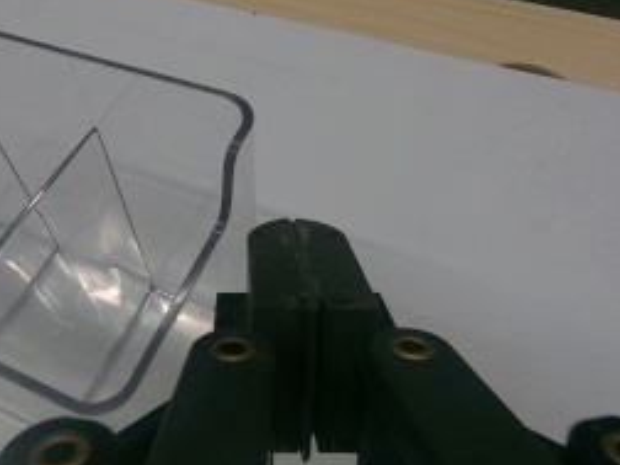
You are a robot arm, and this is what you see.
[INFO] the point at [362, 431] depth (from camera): 7.8 centimetres.
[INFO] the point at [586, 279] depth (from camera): 20.1 centimetres.
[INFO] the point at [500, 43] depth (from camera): 30.6 centimetres.
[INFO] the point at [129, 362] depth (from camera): 17.0 centimetres.
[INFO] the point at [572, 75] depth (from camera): 29.2 centimetres.
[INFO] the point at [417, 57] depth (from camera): 26.6 centimetres.
